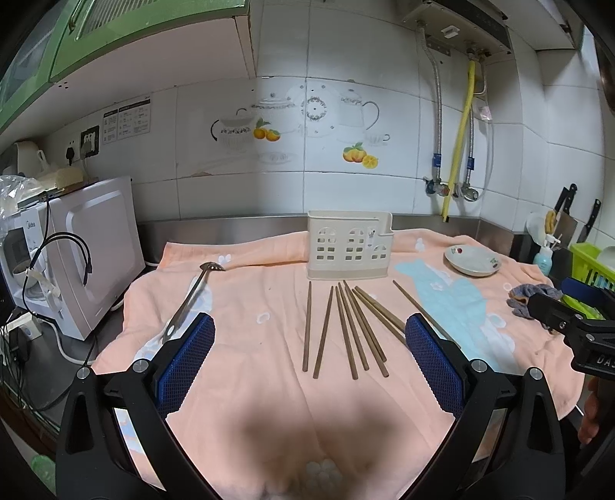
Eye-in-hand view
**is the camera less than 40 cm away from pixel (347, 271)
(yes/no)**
no

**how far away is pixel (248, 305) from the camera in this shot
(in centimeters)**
41.8 cm

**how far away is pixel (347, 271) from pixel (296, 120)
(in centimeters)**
38.0 cm

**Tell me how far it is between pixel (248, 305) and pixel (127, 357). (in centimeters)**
24.2 cm

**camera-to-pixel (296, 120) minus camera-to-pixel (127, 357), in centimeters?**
27.0 cm

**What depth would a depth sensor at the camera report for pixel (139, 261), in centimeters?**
47.4 cm

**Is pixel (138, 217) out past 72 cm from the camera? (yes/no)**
no

